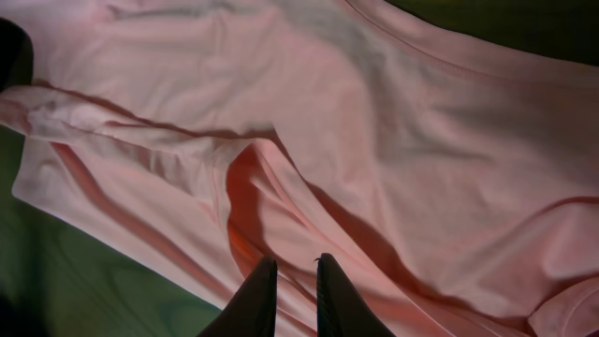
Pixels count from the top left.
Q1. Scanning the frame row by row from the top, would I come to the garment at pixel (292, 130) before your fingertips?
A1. Yes.

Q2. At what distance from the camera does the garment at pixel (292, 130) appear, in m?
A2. 0.221 m.

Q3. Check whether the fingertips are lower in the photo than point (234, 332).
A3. No.

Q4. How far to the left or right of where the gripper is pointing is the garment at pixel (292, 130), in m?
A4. 0.004 m to the left.

